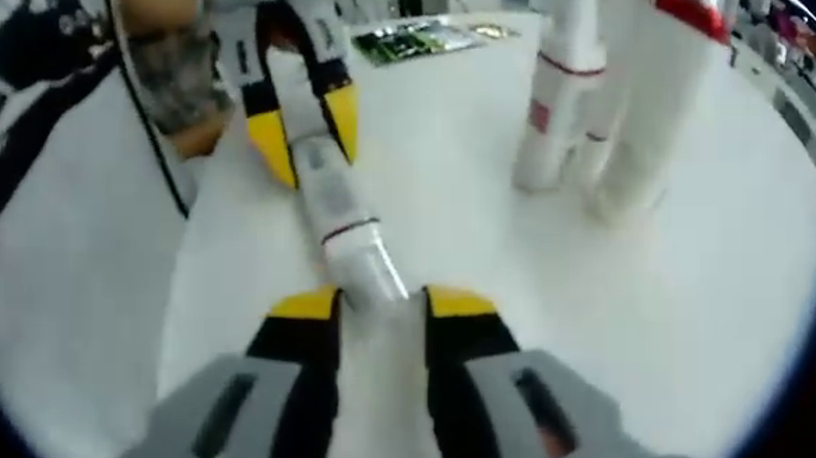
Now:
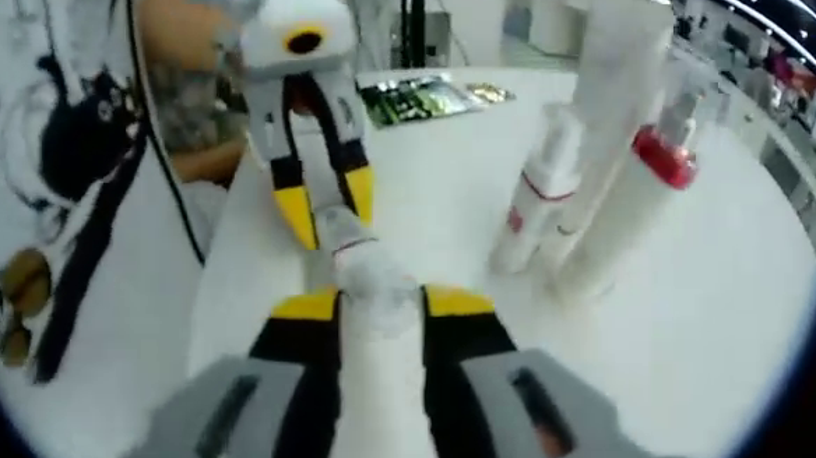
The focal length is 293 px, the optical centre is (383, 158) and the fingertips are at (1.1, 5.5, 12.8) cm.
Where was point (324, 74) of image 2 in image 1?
out of view
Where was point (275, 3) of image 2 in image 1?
out of view
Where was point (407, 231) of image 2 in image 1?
[410, 159]
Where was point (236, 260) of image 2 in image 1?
[220, 212]
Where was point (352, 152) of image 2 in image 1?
[333, 72]
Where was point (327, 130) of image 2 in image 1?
[308, 57]
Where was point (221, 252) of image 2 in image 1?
[205, 203]
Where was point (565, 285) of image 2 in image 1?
[608, 200]
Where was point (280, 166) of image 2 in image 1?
[252, 93]
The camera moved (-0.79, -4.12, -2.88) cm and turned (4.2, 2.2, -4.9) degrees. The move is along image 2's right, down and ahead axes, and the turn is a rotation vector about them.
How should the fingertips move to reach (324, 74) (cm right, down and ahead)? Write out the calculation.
Match in image 1: out of view, so can't triangulate
Estimated depth ~ 21.7 cm
Right of the camera ~ -4.5 cm
Down from the camera ~ -6.5 cm
Offset = (right, down, depth) - fingertips = (-4.5, -6.5, 21.7) - (1.1, 5.5, 12.8) = (-5.6, -12.0, 8.9) cm
Between the fingers? no
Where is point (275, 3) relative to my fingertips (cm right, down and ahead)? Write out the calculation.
Match in image 1: out of view, so can't triangulate
Estimated depth ~ 14.9 cm
Right of the camera ~ -6.4 cm
Down from the camera ~ -9.3 cm
Offset = (right, down, depth) - fingertips = (-6.4, -9.3, 14.9) - (1.1, 5.5, 12.8) = (-7.5, -14.8, 2.1) cm
Between the fingers? no
